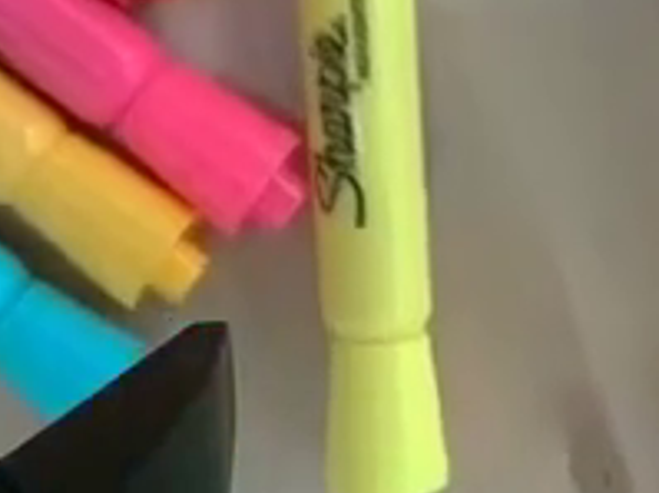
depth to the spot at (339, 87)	15.5 centimetres
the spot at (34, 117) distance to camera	15.9 centimetres
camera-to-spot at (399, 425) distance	16.1 centimetres
